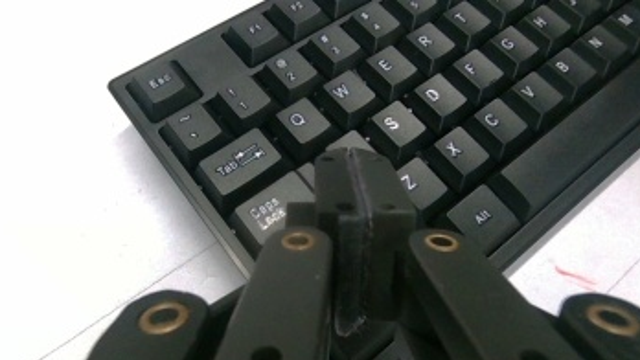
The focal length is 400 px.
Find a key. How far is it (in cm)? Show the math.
Position in the image: (444, 101)
Opposite edges: (420, 85), (456, 121)
Span in pixels = sqrt((456 - 420)**2 + (121 - 85)**2) = 51 px
Actual span ~ 1.7 cm
Depth = focal length * actual span / span in pixels = 400 * 1.7 / 51 = 13.3 cm
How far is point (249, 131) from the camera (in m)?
0.124
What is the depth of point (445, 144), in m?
0.125
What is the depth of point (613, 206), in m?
0.141
